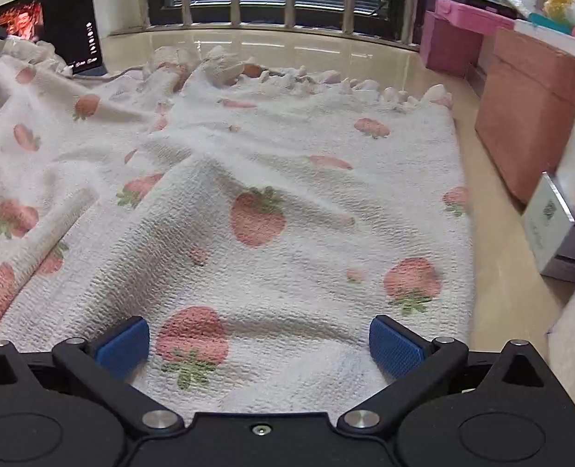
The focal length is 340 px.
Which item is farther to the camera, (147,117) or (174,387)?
(147,117)

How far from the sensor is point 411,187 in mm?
241

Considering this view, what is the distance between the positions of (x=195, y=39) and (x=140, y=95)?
34.5 cm

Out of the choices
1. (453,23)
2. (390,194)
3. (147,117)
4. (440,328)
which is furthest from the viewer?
(453,23)

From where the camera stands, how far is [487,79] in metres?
0.304

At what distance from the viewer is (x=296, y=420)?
5.7cm

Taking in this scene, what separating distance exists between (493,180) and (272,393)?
25.8 centimetres

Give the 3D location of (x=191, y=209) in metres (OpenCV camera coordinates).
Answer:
(-0.051, -0.013, 0.181)

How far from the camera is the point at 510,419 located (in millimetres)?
49

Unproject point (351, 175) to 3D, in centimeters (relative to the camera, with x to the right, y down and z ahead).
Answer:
(4.7, -4.2, 24.7)

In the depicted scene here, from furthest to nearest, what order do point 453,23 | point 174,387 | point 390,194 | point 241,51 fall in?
1. point 241,51
2. point 453,23
3. point 390,194
4. point 174,387

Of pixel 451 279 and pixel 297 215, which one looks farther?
pixel 297 215

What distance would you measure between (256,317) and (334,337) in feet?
0.121

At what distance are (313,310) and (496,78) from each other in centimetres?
30.4

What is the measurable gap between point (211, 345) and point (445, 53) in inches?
23.01

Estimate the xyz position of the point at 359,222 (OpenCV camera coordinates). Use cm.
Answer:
(4.5, -0.7, 21.3)

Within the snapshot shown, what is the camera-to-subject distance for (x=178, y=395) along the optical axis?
0.417 feet

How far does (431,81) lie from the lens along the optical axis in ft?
1.510

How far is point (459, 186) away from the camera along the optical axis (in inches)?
9.06

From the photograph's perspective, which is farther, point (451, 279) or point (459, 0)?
point (459, 0)

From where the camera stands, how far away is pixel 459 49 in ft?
1.561

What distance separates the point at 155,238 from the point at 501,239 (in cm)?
22.0

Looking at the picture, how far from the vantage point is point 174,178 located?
18.5cm
